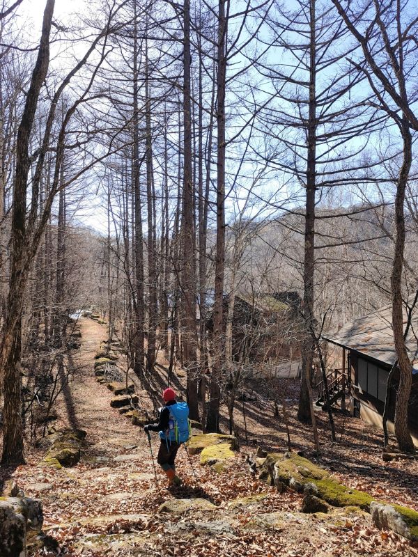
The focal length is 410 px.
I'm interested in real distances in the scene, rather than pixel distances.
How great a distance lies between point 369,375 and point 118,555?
15.4 m

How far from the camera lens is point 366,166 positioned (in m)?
13.4

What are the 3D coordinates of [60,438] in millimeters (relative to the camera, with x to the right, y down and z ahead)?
(-3970, 4268, 10828)

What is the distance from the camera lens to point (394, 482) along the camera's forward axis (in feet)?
26.6

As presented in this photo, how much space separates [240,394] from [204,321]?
9.64m

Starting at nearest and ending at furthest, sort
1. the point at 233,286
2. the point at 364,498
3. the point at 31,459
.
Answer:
the point at 364,498 → the point at 31,459 → the point at 233,286

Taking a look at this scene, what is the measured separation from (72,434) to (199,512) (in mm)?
7128

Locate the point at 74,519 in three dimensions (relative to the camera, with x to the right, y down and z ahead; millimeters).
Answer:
(-1807, 3243, 5465)

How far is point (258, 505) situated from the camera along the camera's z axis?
5578mm

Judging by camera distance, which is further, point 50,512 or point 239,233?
point 239,233

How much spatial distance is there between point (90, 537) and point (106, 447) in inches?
279

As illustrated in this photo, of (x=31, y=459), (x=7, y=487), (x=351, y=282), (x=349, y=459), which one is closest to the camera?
(x=7, y=487)

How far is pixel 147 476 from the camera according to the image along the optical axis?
305 inches

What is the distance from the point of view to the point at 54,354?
1301cm

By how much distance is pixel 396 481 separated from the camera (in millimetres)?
8172

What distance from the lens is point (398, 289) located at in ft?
33.0

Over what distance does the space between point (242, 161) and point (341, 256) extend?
71.4 ft

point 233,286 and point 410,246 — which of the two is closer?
point 233,286

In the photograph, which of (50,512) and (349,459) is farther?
(349,459)

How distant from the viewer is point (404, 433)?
11.0 m

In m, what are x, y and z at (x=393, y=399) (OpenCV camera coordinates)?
(6.92, 4.52, 15.17)

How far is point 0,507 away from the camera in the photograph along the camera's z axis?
3.35m

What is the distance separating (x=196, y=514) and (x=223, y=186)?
26.3 ft
